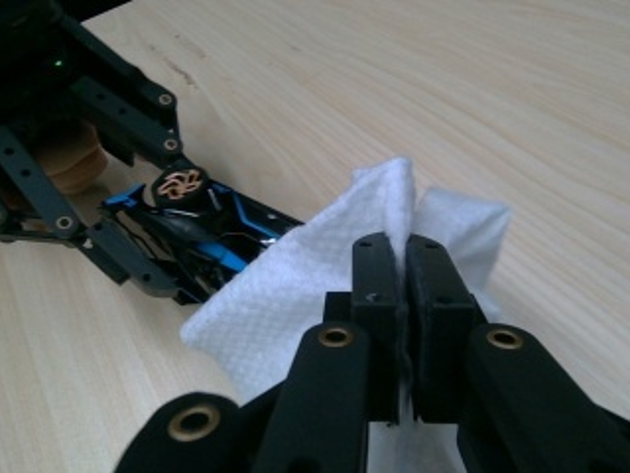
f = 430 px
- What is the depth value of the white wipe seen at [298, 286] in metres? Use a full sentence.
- Looking through the camera, the white wipe seen at [298, 286] is about 0.118 m away.
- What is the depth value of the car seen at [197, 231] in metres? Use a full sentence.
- Looking through the camera, the car seen at [197, 231] is about 0.178 m away.
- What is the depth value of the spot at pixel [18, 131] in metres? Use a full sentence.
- Looking through the camera, the spot at pixel [18, 131] is about 0.184 m away.
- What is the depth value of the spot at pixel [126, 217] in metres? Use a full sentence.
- Looking through the camera, the spot at pixel [126, 217] is about 0.179 m away.
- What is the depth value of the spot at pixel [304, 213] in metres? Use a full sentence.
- Looking through the camera, the spot at pixel [304, 213] is about 0.231 m away.
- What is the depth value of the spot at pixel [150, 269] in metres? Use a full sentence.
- Looking through the camera, the spot at pixel [150, 269] is about 0.179 m away.
